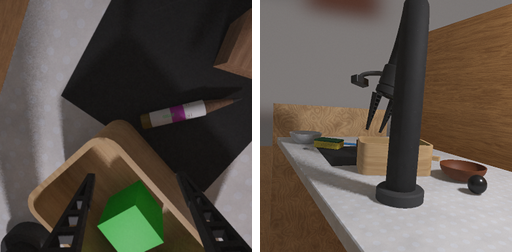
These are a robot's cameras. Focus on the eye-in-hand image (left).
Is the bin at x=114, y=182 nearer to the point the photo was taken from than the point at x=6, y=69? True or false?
true
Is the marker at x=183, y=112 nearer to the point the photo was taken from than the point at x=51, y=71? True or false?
true
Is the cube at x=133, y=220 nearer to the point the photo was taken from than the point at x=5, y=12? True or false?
true
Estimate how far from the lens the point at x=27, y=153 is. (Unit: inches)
10.4 inches from the camera.
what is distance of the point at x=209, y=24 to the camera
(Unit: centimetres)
It's roughly 19.0 centimetres from the lens.
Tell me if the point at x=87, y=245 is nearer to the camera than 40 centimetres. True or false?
true
